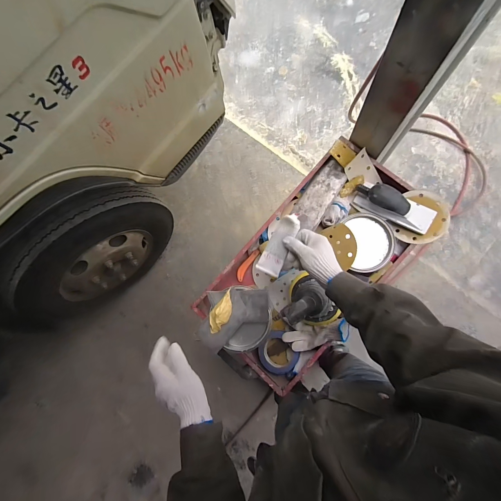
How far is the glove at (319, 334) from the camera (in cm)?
70.9
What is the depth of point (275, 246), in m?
0.571
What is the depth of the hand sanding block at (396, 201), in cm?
71.9
